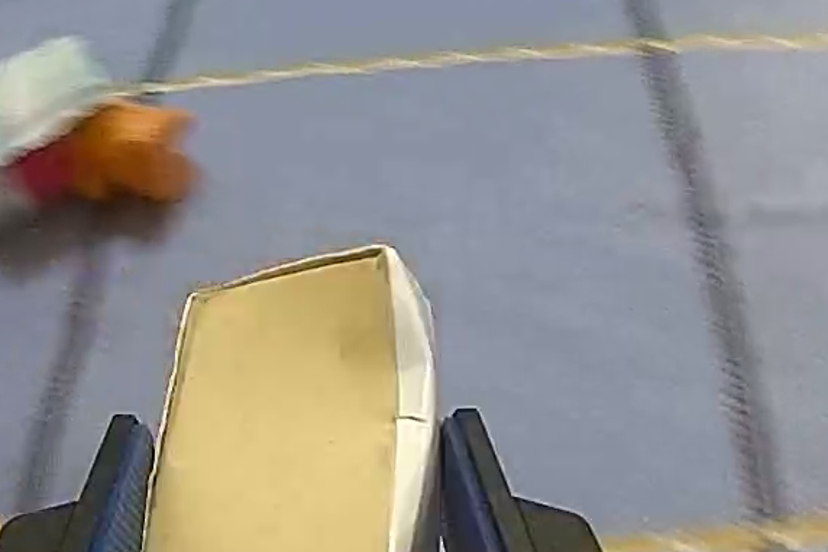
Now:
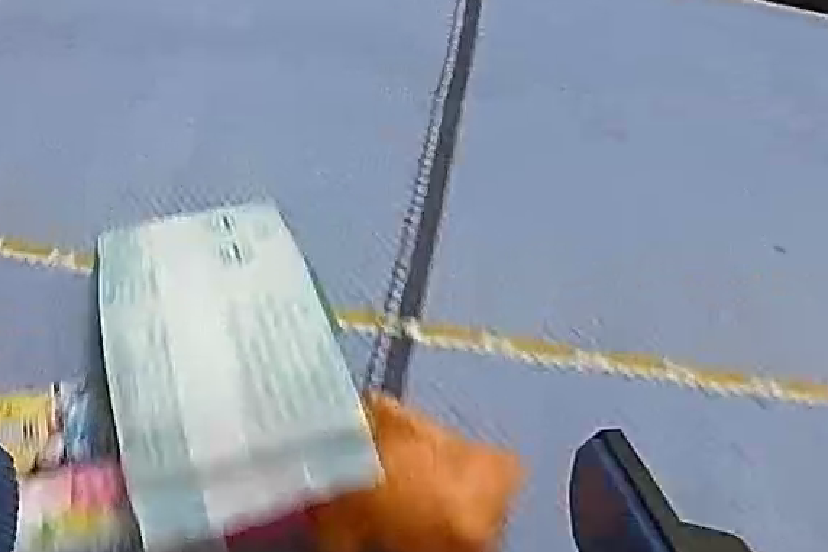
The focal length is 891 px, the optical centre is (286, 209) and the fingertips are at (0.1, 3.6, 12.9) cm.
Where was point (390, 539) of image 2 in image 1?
[113, 169]
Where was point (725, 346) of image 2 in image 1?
[371, 49]
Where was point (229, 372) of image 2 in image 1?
[39, 119]
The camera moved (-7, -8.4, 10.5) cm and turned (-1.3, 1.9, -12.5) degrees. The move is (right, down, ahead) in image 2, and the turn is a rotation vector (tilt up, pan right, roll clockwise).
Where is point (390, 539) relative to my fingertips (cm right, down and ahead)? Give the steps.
Same point in image 1: (113, 169)
Lens distortion: noticeable, but triangulation still works here
Corrected for the turn = (113, 169) rotated by (1.3, -1.9, 12.5) degrees = (97, 108)
Disparity in y = 108 - 539 = -431 px
Pixels from centre = 108 - 209 = -101 px
Depth = (focal length × move down - pixels from centre × move ahead) / disparity = (891 × (-8.4) - (-101) × 10.5) / (-431) = (-7484.4 - (-1060.5)) / (-431) = -6423.9 / (-431) = 14.9 cm
Right of the camera ≈ 1.8 cm
Down from the camera ≈ 5.8 cm
Offset = (right, down, depth) - fingertips = (1.8, 5.8, 14.9) - (0.1, 3.6, 12.9) = (1.7, 2.2, 2.0) cm
Between the fingers? no
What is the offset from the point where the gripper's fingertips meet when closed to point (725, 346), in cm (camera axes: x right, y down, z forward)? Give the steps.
Same point in image 1: (371, 49)
Lens distortion: too large to triangulate
Estimated depth ≈ 18.3 cm
Right of the camera ≈ 10.0 cm
Down from the camera ≈ 3.1 cm
Offset = (right, down, depth) - fingertips = (10.0, 3.1, 18.3) - (0.1, 3.6, 12.9) = (9.9, -0.5, 5.4) cm
Between the fingers? no
